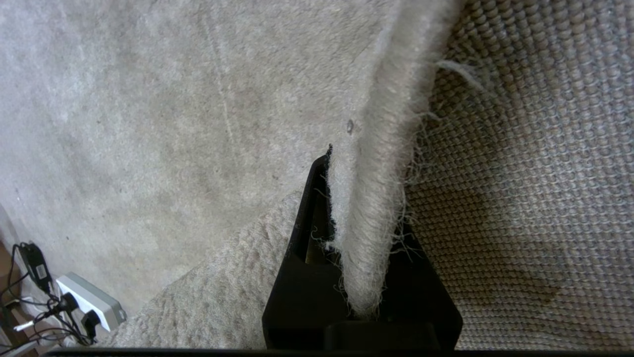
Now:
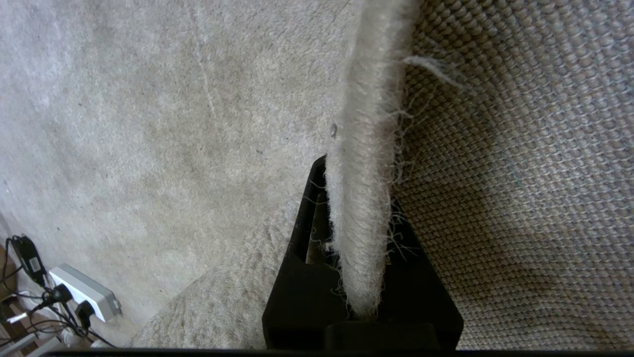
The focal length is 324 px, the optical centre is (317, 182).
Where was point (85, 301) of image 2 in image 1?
[91, 311]
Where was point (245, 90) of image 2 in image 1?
[264, 120]
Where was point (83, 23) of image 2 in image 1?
[107, 47]
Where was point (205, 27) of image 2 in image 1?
[227, 59]
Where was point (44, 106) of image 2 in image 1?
[62, 121]
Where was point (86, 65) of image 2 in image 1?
[107, 86]
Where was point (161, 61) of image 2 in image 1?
[182, 87]
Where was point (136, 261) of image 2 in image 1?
[145, 273]
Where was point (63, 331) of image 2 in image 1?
[66, 339]
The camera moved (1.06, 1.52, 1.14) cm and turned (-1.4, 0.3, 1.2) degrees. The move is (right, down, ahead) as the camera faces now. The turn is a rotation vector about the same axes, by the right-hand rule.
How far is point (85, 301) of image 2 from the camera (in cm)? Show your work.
Same point in image 1: (91, 311)
Lens distortion: small
Corrected for the turn = (91, 311) rotated by (1.4, -0.3, -1.2) degrees = (93, 307)
Parallax in x = 93 - 85 = 8 px, too small to triangulate
Depth ≈ 66.4 cm
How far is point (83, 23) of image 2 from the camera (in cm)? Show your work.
Same point in image 1: (107, 47)
Lens distortion: small
Corrected for the turn = (107, 47) rotated by (1.4, -0.3, -1.2) degrees = (99, 42)
Parallax in y = 42 - 23 = 19 px
Pixels from centre = 42 - 182 = -140 px
Depth = (focal length × move down - pixels from centre × move ahead) / parallax = (324 × 1.52 - (-140) × 1.14) / 19 = (492.48 - (-159.6)) / 19 = 652.08 / 19 = 34.3 cm
